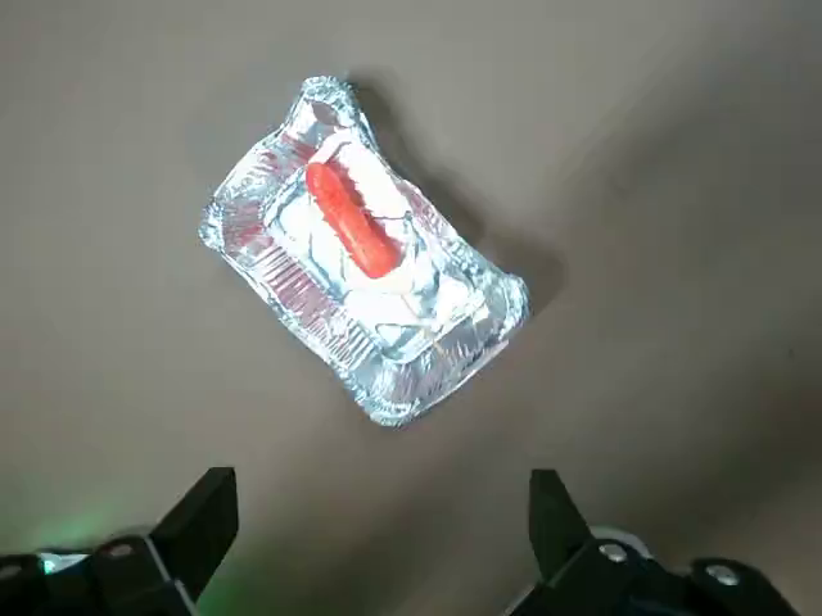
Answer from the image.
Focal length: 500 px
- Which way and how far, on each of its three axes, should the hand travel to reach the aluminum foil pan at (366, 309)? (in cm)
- 3.4 cm left, 2.2 cm up and 25.9 cm forward to get there.
